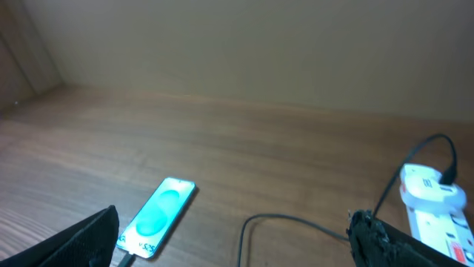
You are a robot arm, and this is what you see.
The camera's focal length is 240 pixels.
Prompt: Operator question: how far should I jog the arm left/right and up/down to center on the phone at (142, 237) (centimetres)? Format: JSON Count right and down as positive.
Response: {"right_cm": -14.0, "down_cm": 22.2}

Prompt: Give the along-axis distance from the fingertip plane to the phone. Use centimetres. Format: JSON
Response: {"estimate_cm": 18.9}

